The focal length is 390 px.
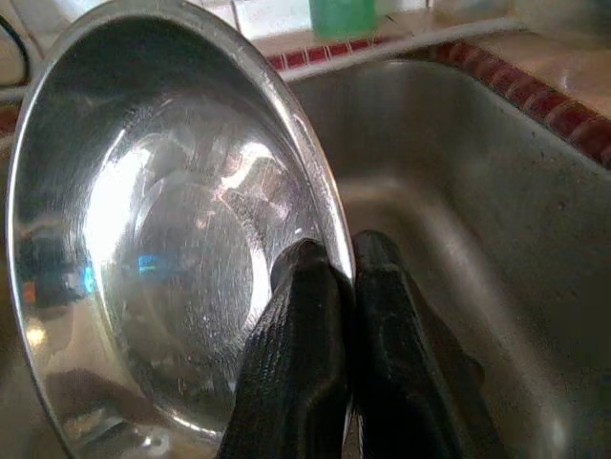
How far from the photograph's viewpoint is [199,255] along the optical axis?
0.142 m

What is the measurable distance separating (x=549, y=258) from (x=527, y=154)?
0.211 ft

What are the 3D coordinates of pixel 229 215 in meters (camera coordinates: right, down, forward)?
(-0.026, -0.003, 0.133)

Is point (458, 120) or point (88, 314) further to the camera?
point (458, 120)

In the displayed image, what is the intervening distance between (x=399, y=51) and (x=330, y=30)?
0.244 ft

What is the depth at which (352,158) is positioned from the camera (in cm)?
36.3

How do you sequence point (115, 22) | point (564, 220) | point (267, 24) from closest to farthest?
point (115, 22) < point (564, 220) < point (267, 24)

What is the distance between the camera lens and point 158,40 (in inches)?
4.31

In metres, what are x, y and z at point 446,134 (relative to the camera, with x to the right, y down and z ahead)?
(0.116, -0.072, 0.312)

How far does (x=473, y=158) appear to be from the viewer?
0.951 ft

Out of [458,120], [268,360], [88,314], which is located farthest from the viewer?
[458,120]

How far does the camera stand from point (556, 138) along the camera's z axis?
21.1cm

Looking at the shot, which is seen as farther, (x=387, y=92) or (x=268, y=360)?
(x=387, y=92)

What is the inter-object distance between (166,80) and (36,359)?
12.3 cm

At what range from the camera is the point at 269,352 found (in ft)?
0.202

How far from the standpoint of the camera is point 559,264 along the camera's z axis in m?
0.220

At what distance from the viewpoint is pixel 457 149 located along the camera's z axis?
12.07 inches

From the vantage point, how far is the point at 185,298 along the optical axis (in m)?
0.147

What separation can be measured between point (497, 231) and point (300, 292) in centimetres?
24.9

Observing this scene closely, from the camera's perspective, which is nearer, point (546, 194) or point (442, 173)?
point (546, 194)

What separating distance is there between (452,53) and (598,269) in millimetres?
189

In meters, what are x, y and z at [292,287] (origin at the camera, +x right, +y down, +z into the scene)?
(-0.002, 0.012, 0.070)

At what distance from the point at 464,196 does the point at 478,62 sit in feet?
0.330
